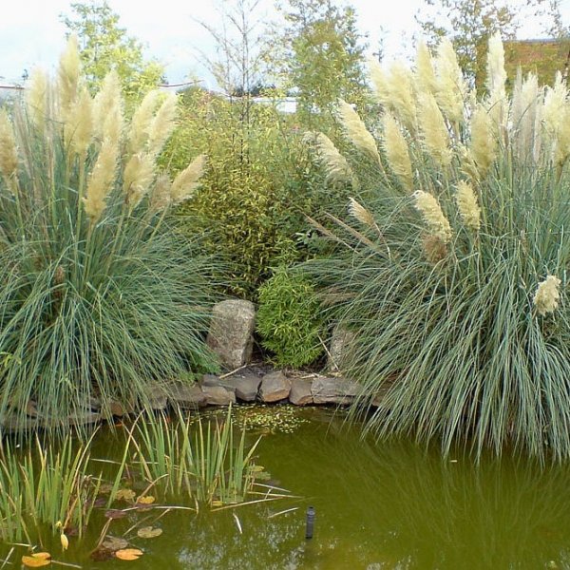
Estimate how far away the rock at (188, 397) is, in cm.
462.9
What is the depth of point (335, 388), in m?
4.797
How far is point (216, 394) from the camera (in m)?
4.758
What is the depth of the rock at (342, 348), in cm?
496.5
